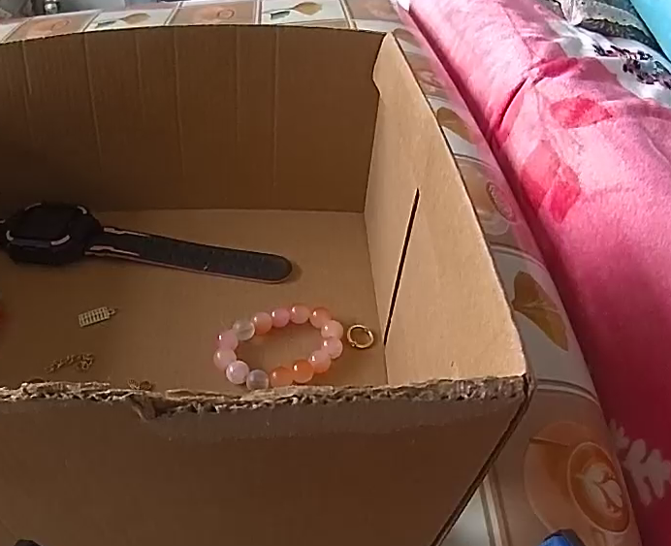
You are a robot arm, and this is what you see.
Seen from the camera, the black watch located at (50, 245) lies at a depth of 29.5 centimetres.
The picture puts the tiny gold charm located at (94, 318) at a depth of 27.3 centimetres.
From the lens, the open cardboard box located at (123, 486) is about 13.3 centimetres away.
